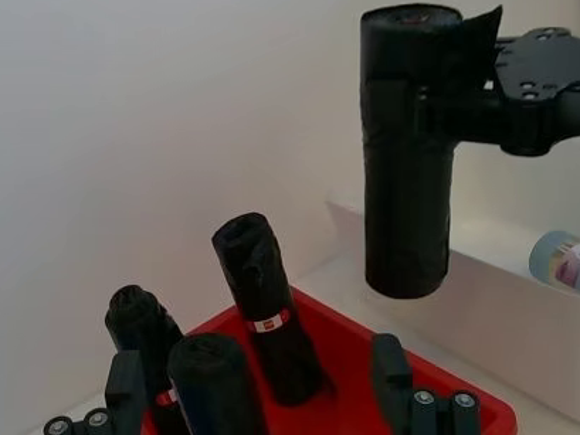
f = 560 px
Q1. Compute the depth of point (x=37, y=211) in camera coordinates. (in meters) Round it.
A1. 0.47 m

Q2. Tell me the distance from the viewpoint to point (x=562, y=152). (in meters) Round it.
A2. 0.53 m

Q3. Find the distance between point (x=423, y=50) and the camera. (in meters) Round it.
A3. 0.24 m

